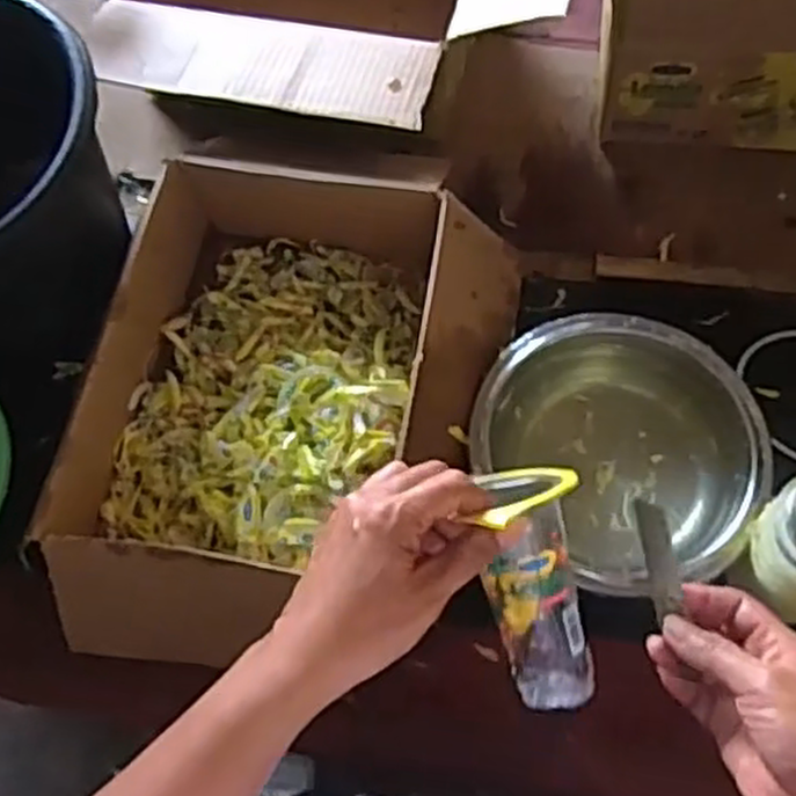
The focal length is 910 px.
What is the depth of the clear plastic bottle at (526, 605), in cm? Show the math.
Endpoints: (523, 469), (543, 711)
True size ≈ 12.8 cm
Apparent size = √((543 - 523)² + (711 - 469)²) = 243 px
Depth = focal length × true size / apparent size = 910 × 12.8 / 243 = 47.9 cm
